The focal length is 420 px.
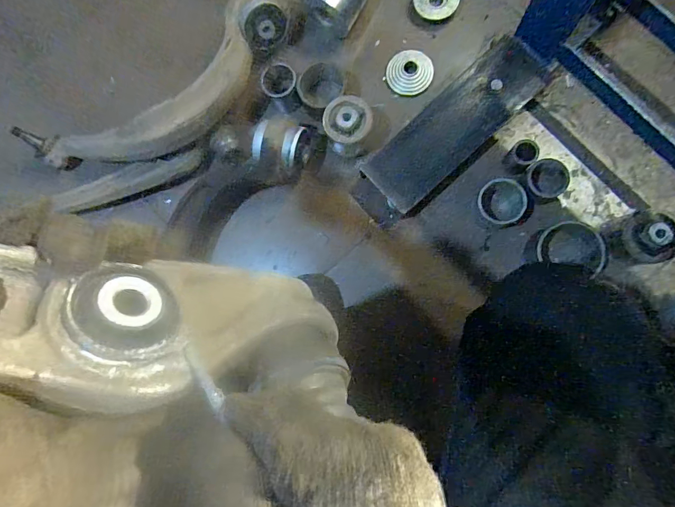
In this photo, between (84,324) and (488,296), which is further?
(488,296)

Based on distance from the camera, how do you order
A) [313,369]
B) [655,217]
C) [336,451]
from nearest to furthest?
[336,451], [313,369], [655,217]

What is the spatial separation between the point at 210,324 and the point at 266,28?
2.046ft

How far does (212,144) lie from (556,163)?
535 millimetres

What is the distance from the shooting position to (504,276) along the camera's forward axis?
633mm

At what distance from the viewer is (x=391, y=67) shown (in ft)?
2.282

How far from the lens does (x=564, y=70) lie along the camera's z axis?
2.201 ft

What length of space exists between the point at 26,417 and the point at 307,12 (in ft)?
2.301

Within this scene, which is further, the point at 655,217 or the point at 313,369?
the point at 655,217

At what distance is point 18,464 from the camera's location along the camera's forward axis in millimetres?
128

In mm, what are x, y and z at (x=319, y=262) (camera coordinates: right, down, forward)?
(-30, 14, 687)

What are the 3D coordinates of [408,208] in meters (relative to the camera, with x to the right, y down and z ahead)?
(0.111, -0.069, 0.646)

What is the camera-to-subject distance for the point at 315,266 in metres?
0.686

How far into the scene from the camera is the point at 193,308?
0.616 ft

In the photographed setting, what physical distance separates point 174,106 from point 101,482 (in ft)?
1.909

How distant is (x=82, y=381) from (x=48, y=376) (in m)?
0.010

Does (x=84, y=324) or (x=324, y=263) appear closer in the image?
(x=84, y=324)

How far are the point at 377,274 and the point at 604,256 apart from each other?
324 mm

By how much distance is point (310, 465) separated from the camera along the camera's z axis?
0.125 meters

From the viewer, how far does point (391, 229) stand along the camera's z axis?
65.5cm

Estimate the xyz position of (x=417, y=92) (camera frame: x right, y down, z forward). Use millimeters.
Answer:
(134, -268, 694)

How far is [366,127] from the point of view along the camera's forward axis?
628 mm

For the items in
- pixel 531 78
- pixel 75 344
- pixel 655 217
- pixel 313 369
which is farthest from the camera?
pixel 531 78
